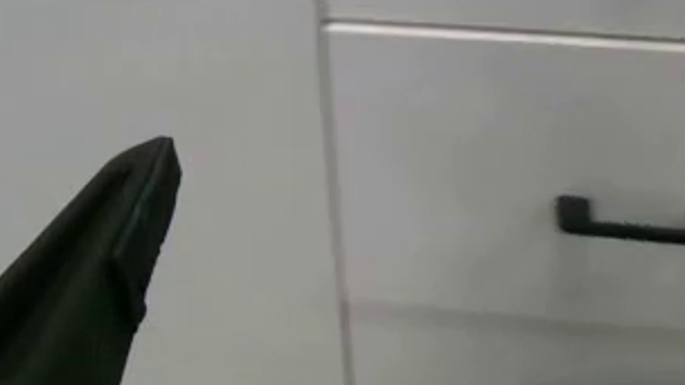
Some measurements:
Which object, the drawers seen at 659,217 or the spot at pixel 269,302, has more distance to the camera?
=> spot at pixel 269,302
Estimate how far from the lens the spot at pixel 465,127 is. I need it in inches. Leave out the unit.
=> 15.4
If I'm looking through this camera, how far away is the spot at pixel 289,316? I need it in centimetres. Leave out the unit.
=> 50.7
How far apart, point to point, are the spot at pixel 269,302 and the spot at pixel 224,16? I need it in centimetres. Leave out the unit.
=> 20.4
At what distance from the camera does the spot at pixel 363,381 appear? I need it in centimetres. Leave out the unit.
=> 54.2
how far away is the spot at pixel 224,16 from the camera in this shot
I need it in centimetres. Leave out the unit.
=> 37.6
